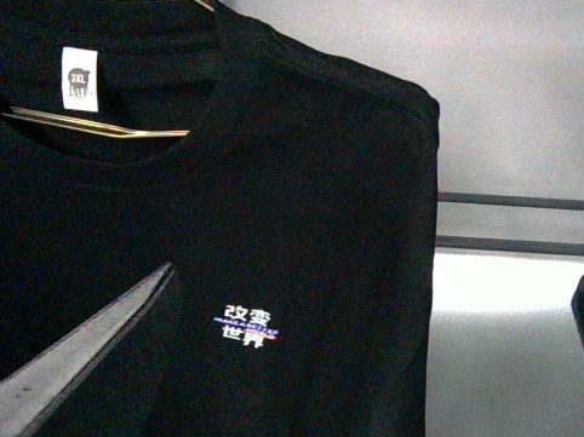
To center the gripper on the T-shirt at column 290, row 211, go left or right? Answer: left
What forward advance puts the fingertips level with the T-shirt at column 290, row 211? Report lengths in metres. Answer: 0.169 metres
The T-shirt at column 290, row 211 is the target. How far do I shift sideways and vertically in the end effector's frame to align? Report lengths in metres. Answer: 0.032 metres left and 0.084 metres down
